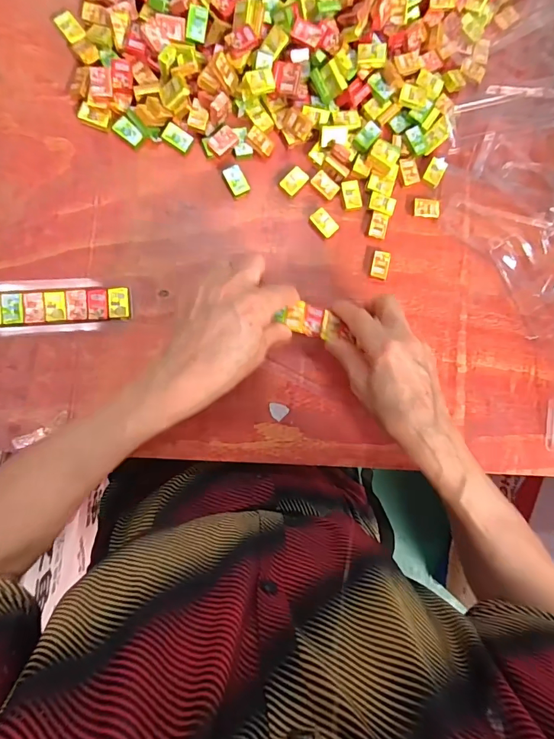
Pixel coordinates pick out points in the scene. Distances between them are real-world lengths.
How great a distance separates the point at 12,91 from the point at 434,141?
15.27 inches

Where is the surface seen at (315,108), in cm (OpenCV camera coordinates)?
(3.5, -23.8, 37.5)

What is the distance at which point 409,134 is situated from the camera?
0.395m

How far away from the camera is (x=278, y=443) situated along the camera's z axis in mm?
385

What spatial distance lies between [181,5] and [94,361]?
1.033 feet

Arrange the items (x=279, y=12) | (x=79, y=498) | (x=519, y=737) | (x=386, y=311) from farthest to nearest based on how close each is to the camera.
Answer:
(x=279, y=12) > (x=386, y=311) > (x=79, y=498) > (x=519, y=737)

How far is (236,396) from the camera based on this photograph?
37.9 cm

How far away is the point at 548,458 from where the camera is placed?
42.3 cm

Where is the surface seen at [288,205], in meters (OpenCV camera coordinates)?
(0.011, -0.156, 0.392)

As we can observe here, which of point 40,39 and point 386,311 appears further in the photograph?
point 40,39

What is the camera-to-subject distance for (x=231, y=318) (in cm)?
28.2

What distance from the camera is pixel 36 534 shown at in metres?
0.271

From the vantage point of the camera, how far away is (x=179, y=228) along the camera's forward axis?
0.375 m

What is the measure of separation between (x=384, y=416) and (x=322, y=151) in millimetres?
256

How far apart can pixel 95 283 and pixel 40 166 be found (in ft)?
0.376

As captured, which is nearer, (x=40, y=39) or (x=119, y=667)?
(x=119, y=667)

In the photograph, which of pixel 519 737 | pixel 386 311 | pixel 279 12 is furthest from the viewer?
pixel 279 12

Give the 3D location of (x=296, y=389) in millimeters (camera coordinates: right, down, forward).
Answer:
(19, 19, 388)

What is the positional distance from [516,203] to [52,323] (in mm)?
459

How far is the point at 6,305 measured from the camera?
34.6 centimetres

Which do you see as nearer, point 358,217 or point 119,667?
point 119,667

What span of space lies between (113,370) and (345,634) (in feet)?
0.893

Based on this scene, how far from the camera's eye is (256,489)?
396 mm
